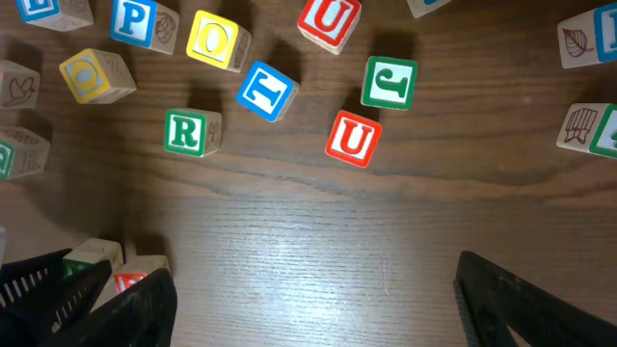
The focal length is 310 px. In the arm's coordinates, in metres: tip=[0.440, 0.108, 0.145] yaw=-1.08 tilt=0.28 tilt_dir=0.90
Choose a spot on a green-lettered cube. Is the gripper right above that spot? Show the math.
Green-lettered cube: pixel (390, 72)
Where the gripper would land: (329, 184)
Offset right in the picture ≈ 0.039 m
Offset up in the picture ≈ 0.079 m
Picture right, in the arm's axes = (cos(yaw), sin(yaw)) = (cos(-1.08), sin(-1.08)) = (0.471, -0.882)
Picture up, in the arm's axes = (-sin(yaw), cos(yaw)) = (0.882, 0.471)
Move = offset right * picture right + offset up * picture up = 0.039 * (0.471, -0.882) + 0.079 * (0.882, 0.471) = (0.088, 0.003) m
Target = tip + move = (0.440, 0.108) + (0.088, 0.003) = (0.528, 0.111) m
Distance to move = sqrt(0.088^2 + 0.003^2) = 0.088 m
Lined up (within 0.02 m)? 0.088 >= 0.02, so no
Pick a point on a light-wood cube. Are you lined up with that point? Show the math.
Light-wood cube: pixel (24, 147)
Where the gripper would land: (329, 184)
Offset right in the picture ≈ -0.239 m
Offset up in the picture ≈ 0.028 m
Picture right, in the arm's axes = (cos(yaw), sin(yaw)) = (cos(-1.08), sin(-1.08)) = (0.471, -0.882)
Picture up, in the arm's axes = (-sin(yaw), cos(yaw)) = (0.882, 0.471)
Move = offset right * picture right + offset up * picture up = -0.239 * (0.471, -0.882) + 0.028 * (0.882, 0.471) = (-0.088, 0.224) m
Target = tip + move = (0.440, 0.108) + (-0.088, 0.224) = (0.352, 0.332) m
Distance to move = sqrt((-0.088)^2 + 0.224^2) = 0.241 m
Lined up (within 0.02 m)? 0.241 >= 0.02, so no
